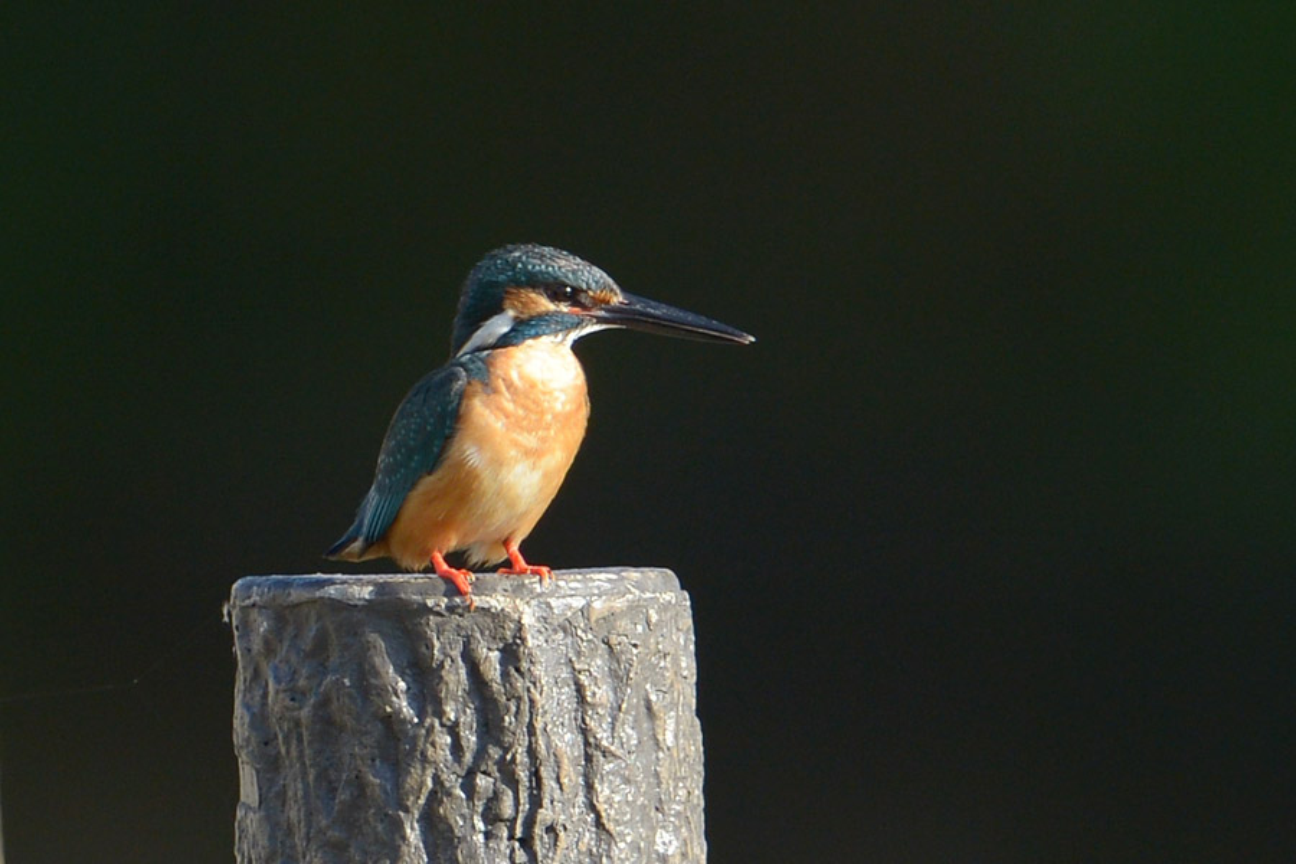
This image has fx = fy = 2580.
The extra depth of the kingfisher at (500, 416) over the spot at (611, 664) is 11 cm.
In this photo, of the spot at (365, 648) and the spot at (533, 304), the one closer to the camera is the spot at (365, 648).
The scene depth at the spot at (498, 694) is 49 cm.
The distance separating the kingfisher at (500, 416) and the spot at (611, 664) is roughly 13 cm.
